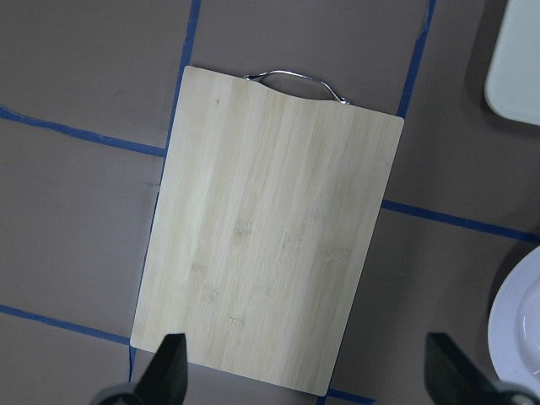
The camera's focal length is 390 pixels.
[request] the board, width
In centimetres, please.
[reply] Approx. 24.2 centimetres.
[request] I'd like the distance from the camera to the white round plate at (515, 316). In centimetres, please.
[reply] Approx. 42.0 centimetres.
